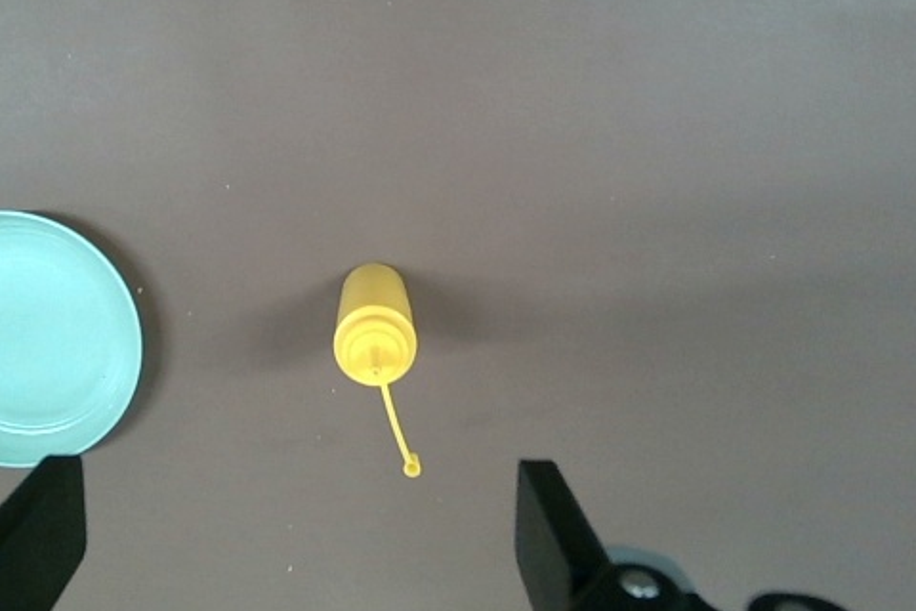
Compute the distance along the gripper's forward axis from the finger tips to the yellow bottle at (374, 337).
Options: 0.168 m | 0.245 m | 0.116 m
0.245 m
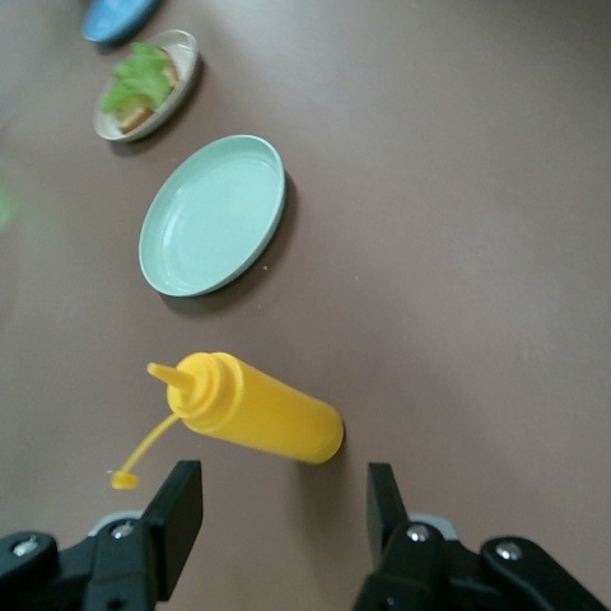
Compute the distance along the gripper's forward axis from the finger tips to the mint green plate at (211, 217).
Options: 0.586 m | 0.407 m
0.407 m
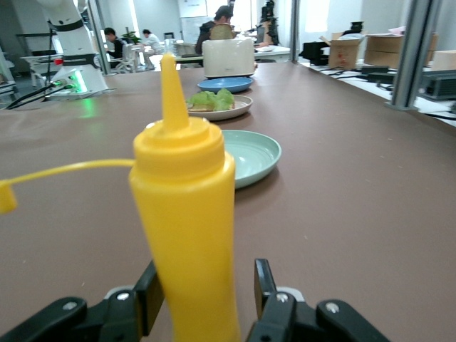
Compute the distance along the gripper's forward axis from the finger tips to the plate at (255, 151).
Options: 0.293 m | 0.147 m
0.293 m
